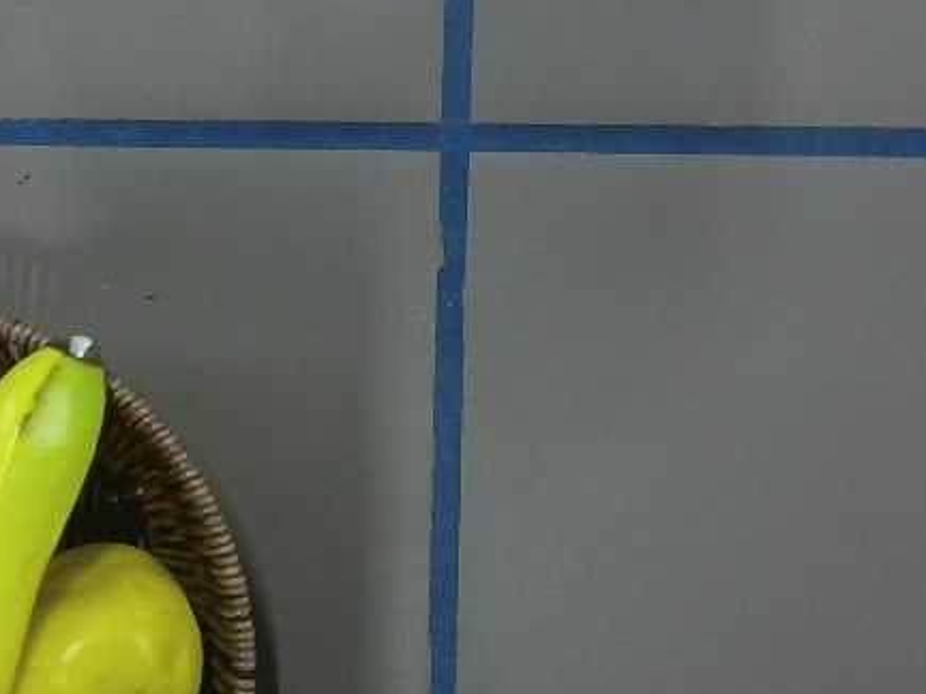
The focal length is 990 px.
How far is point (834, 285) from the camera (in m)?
0.334
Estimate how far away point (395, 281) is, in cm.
35.1
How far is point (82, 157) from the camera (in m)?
0.364
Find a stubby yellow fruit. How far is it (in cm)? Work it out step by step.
Position in the image: (110, 637)
Opposite edges: (26, 639), (200, 639)
Size in the image = 200 - 26 = 174 px
Physical size ~ 5.2 cm
Depth = focal length * physical size / size in the image = 990 * 5.2 / 174 = 29.6 cm
